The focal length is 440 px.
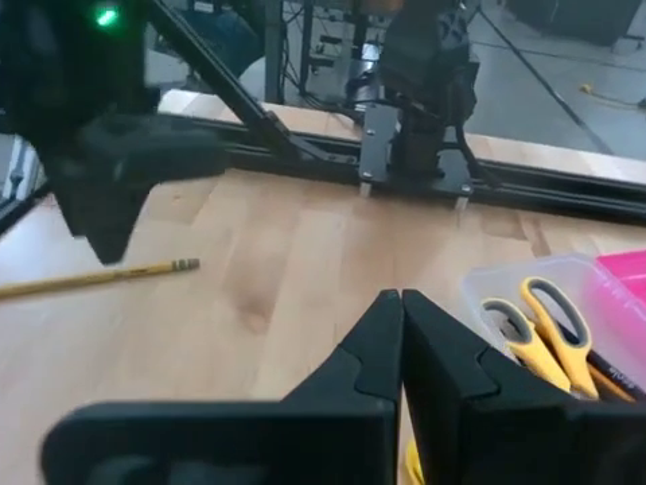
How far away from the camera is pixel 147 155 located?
0.627ft

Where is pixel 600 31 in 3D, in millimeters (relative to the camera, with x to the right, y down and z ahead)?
(2950, -2239, 4324)

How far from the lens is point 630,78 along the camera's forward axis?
12.438 ft

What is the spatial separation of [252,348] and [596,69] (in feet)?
15.94

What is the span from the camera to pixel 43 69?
0.685 ft

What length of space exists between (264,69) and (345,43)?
1424mm

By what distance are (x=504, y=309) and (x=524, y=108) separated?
3.37 meters

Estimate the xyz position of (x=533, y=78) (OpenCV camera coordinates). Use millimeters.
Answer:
(1900, -1476, 3746)

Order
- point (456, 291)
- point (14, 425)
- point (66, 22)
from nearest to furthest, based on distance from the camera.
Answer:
1. point (66, 22)
2. point (14, 425)
3. point (456, 291)

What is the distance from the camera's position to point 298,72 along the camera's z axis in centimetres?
246.5

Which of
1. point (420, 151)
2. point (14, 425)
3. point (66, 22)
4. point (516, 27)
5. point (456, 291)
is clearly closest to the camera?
point (66, 22)

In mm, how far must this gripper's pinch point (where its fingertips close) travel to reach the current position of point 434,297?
262

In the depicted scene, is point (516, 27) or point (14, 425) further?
point (516, 27)

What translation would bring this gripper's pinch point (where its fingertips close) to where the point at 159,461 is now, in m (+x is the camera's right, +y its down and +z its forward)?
(-0.033, -0.001, -0.073)

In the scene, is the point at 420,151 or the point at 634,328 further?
the point at 420,151

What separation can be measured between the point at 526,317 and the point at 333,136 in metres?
0.31

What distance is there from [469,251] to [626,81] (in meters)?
4.48

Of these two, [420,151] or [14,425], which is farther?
[420,151]

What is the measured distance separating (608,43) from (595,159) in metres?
5.08

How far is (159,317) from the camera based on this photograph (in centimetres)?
32.3

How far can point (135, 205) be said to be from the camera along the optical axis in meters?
0.25

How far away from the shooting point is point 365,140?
513 mm

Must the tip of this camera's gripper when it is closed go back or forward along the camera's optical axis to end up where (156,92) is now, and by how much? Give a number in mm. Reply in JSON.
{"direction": "forward", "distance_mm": 133}

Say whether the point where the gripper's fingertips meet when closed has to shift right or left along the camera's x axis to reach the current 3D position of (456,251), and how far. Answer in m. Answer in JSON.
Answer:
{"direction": "right", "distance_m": 0.108}

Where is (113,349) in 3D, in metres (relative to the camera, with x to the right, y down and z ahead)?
(-0.136, 0.070, 0.299)

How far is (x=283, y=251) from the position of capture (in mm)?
389

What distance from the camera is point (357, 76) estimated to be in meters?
2.79
